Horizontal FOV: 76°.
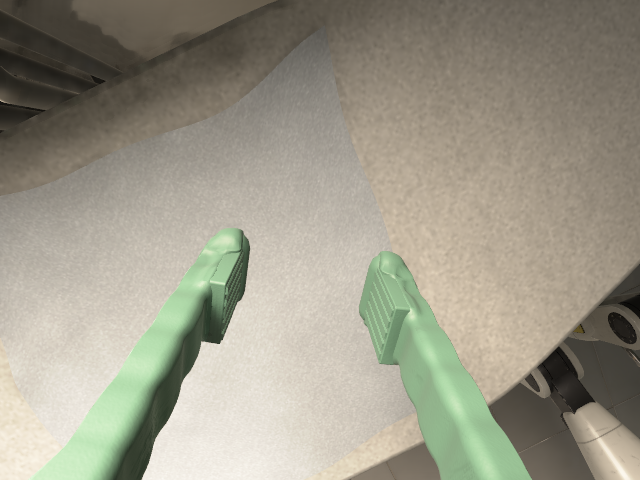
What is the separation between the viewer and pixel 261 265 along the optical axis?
0.31m

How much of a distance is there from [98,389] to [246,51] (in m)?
0.28

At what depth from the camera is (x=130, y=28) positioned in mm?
630

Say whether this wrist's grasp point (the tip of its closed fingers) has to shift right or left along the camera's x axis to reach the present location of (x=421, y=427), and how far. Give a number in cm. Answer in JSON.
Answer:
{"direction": "right", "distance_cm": 3.5}

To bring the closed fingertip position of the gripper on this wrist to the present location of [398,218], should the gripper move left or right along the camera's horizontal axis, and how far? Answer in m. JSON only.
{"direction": "right", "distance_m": 0.066}

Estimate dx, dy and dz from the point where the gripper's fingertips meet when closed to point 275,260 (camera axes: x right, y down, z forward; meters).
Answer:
(-0.028, 0.000, 0.133)

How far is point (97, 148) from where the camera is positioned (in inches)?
11.03

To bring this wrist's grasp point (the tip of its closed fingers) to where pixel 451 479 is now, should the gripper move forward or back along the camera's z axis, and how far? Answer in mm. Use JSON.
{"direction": "back", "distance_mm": 78}

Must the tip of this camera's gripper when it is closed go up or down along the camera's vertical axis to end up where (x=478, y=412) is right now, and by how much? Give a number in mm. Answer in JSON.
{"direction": "down", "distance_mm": 28}

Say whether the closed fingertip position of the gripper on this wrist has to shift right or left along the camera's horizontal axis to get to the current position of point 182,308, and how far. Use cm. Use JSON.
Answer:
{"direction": "left", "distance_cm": 3.5}

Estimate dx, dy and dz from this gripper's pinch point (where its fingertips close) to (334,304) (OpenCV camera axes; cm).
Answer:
(1.7, 3.6, 14.6)

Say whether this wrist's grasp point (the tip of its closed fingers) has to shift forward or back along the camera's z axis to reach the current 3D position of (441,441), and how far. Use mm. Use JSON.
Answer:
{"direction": "back", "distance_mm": 69}

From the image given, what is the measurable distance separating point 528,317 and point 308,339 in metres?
0.19

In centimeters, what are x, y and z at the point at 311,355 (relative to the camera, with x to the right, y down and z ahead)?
(-0.7, 9.4, 33.0)

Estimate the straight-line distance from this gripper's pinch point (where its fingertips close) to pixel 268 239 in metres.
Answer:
0.13

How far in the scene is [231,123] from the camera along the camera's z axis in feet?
0.93

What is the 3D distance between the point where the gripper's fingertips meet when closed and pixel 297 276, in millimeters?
139

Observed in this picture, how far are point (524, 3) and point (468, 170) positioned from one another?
0.398 ft

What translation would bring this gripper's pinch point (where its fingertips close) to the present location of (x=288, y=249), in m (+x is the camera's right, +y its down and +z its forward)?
(-0.018, -0.008, 0.133)

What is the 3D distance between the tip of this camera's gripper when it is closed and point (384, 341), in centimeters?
4.6
